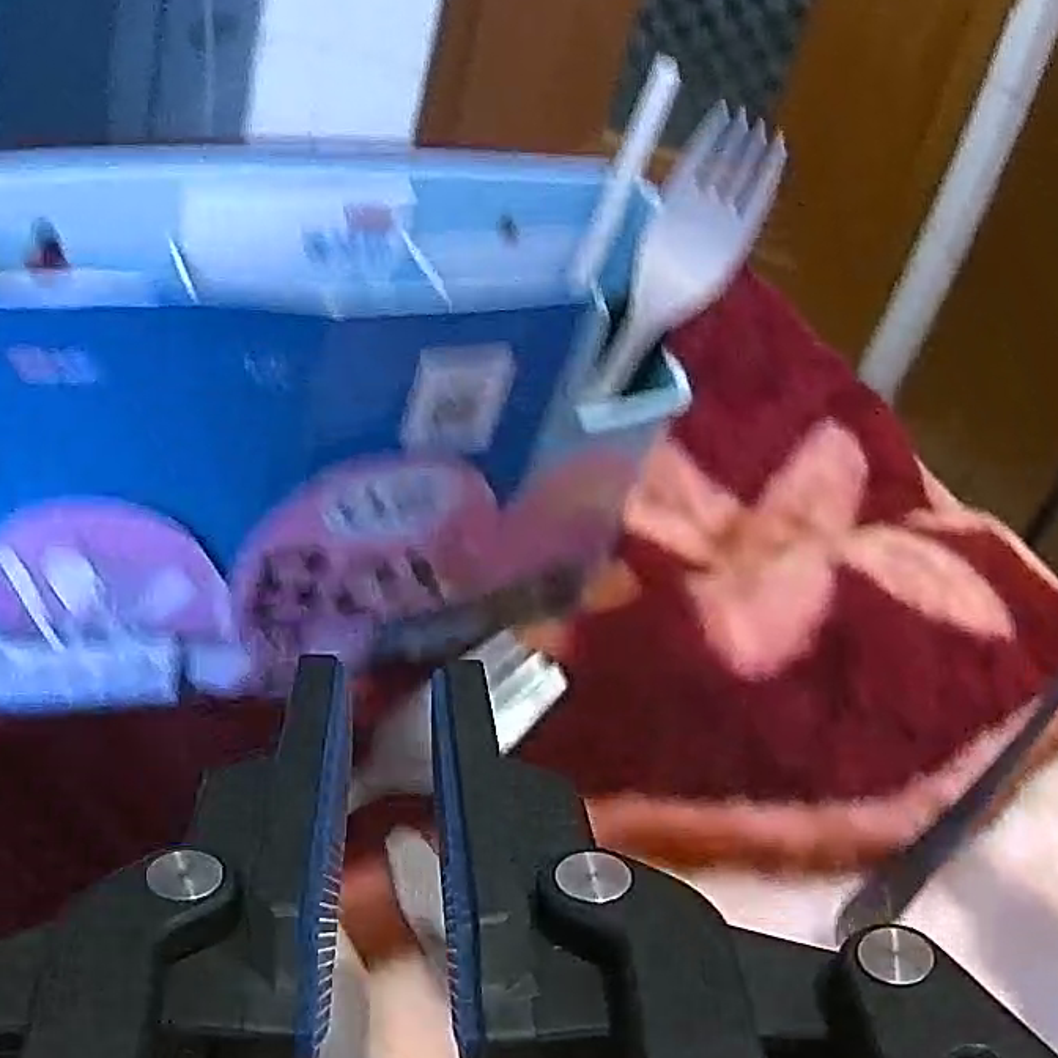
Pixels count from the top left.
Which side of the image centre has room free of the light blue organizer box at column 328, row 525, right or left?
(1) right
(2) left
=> (1)
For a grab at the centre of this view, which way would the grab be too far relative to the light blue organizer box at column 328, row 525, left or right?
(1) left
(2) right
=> (2)
